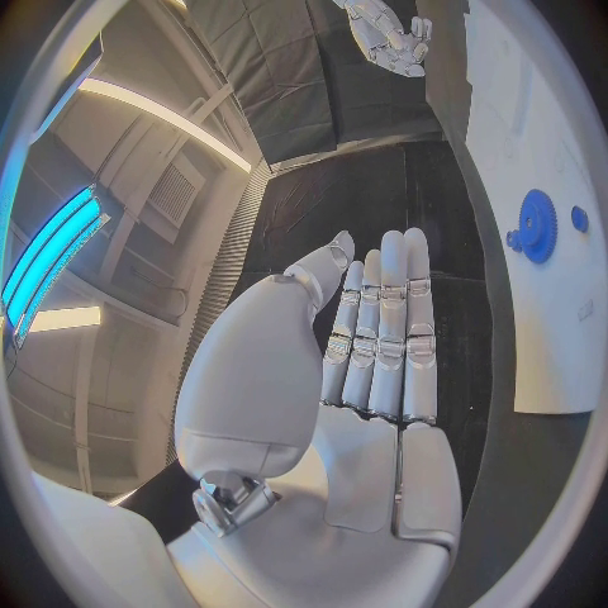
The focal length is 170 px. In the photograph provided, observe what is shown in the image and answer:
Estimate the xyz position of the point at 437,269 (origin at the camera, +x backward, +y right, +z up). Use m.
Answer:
(-0.581, 0.533, 0.119)

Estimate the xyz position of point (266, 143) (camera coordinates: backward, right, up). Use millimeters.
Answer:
(-1048, -295, 957)

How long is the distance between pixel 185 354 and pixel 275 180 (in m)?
1.572

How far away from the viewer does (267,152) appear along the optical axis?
1.114 metres

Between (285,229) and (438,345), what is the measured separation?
0.962m

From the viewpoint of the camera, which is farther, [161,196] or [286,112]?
[161,196]

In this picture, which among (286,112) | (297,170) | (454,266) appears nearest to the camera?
(454,266)

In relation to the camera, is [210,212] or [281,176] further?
[210,212]

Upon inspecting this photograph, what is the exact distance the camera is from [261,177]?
57.87 inches

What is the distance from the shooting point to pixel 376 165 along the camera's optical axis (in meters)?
0.823

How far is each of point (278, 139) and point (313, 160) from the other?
0.941ft

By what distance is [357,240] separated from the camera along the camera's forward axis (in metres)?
0.776

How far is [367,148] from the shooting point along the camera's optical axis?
888 millimetres

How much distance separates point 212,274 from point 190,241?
22.26 inches

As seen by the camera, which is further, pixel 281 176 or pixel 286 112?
pixel 281 176

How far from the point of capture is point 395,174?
0.751 m

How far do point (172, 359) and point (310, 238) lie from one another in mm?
1621

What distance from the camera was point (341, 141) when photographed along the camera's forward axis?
3.075 ft

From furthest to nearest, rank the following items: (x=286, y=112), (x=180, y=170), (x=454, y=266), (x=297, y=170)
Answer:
(x=180, y=170) → (x=297, y=170) → (x=286, y=112) → (x=454, y=266)

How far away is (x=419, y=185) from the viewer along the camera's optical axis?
2.205 ft

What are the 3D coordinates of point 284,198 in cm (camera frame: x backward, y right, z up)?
(-115.9, -16.1, 62.3)

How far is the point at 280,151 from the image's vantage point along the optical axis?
1.088m

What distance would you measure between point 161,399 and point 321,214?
6.160 ft
